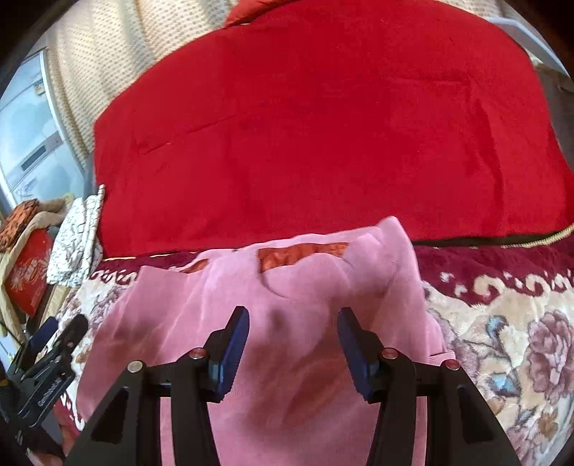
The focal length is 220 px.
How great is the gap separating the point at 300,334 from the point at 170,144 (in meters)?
0.456

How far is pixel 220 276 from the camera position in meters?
0.214

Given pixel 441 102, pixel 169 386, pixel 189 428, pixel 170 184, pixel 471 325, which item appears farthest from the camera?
pixel 170 184

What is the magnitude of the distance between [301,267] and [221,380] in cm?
14.1

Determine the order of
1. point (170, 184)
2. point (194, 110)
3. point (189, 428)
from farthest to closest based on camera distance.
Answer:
point (170, 184), point (194, 110), point (189, 428)

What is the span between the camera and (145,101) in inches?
14.95

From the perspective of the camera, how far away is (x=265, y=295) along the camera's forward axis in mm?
184

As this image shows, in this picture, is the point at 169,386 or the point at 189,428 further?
the point at 169,386

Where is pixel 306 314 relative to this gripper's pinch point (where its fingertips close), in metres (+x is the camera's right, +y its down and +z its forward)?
(0.011, 0.013, 0.042)

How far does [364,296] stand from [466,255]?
0.192m

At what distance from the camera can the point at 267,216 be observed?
1.166 feet

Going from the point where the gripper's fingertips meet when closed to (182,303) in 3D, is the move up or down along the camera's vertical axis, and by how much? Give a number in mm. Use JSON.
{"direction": "down", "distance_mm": 24}

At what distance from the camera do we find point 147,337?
8.57 inches

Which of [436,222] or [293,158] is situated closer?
[436,222]

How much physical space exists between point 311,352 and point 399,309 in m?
0.072

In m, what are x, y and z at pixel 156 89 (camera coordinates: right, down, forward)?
(-0.340, -0.413, 0.362)

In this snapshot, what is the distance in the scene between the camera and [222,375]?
7.0 cm

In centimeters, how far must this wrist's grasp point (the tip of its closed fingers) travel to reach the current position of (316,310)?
4.9

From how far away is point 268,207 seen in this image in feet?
1.153

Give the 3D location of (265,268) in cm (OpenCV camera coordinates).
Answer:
(-2.4, 1.6, 21.2)

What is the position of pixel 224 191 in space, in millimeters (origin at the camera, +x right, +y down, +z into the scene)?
(-118, -108, 369)

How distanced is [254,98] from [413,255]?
35.2cm

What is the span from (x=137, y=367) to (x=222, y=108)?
1.386 ft

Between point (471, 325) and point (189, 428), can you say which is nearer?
point (189, 428)

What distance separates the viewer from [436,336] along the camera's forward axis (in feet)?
0.486

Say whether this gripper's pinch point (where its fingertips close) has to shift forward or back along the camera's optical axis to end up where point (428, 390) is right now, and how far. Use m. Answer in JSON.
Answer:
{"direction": "back", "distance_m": 0.069}

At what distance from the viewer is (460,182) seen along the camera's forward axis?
0.780ft
